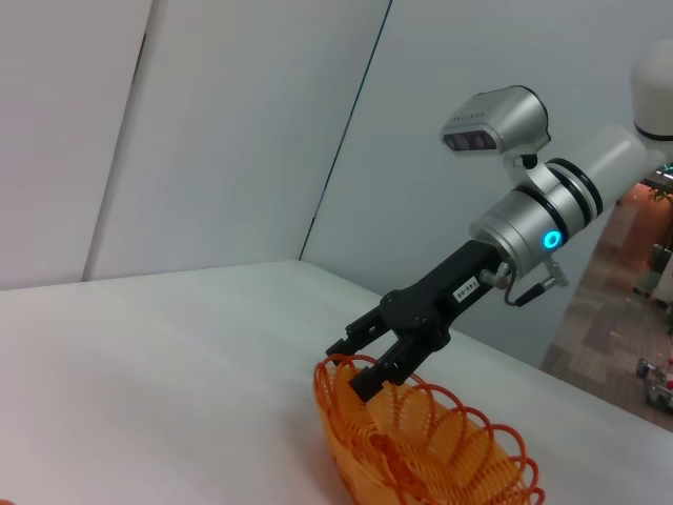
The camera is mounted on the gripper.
viewer distance to the point at (530, 77) - 784 millimeters.
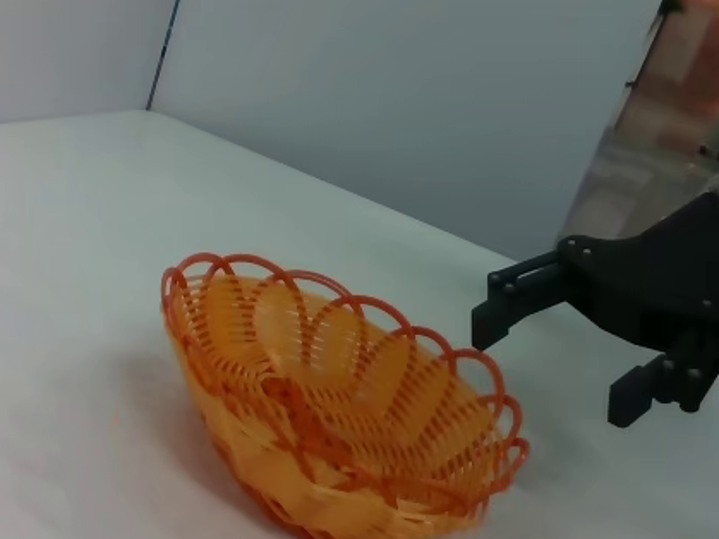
viewer distance to the point at (646, 296) - 429 millimeters.
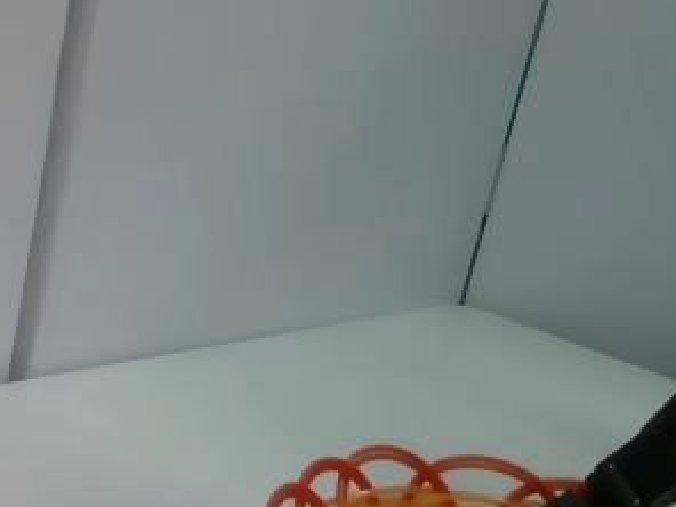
viewer distance to the point at (279, 97) - 663 millimeters.
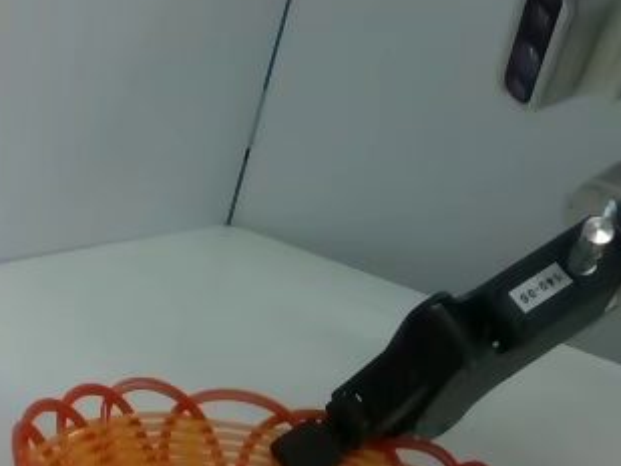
viewer distance to the point at (431, 238) - 876 millimeters.
